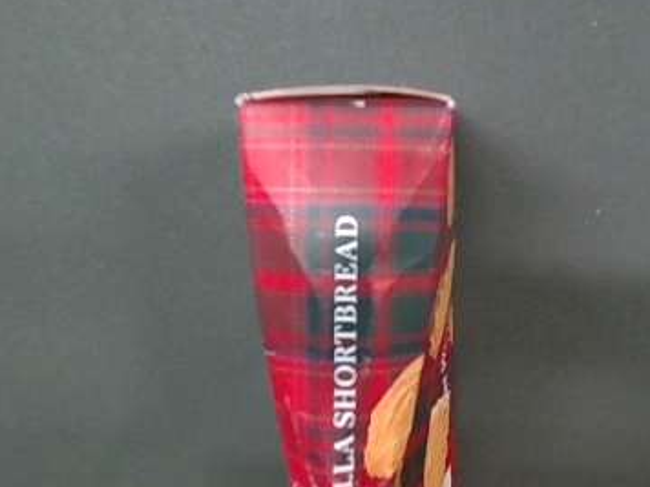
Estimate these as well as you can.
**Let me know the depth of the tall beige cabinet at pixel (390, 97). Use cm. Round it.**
I'd need a view that shows the tall beige cabinet, and this one doesn't.

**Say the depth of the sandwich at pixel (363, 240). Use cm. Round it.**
I can't tell, because I don't see any sandwich.

**Find the red cookie box and give the pixel.**
(367, 444)

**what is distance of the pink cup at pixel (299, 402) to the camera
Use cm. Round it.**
I can't see the pink cup here.

